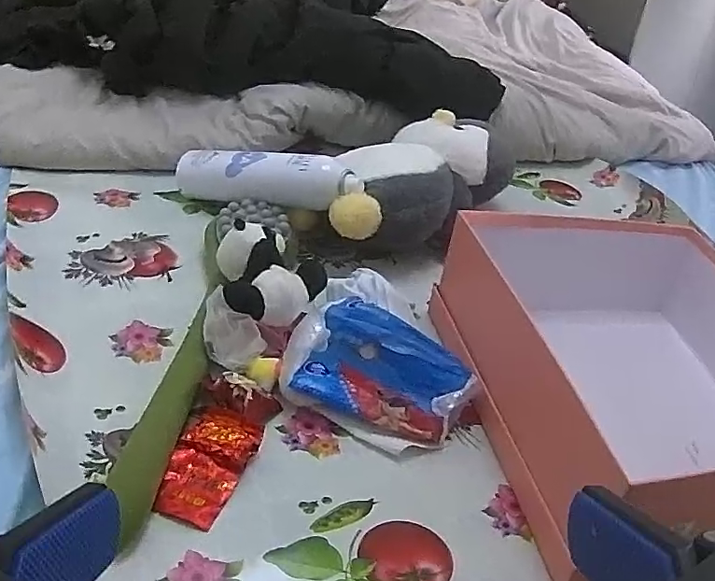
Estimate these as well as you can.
What depth does the camera see the spot at pixel (367, 496) at?
(a) 29.5 inches (b) 20.2 inches
b
how far apart the spot at pixel (506, 406) and the spot at pixel (55, 409)
(a) 14.3 inches (b) 7.2 inches (c) 56.6 inches (d) 28.4 inches
a
how far away is the spot at pixel (480, 400) from the camera in this shot
(a) 47.0 inches (b) 5.9 inches (c) 23.6 inches (d) 11.8 inches
c
The spot at pixel (441, 468) from the spot at pixel (367, 496), distance?
(a) 2.8 inches (b) 5.1 inches
a
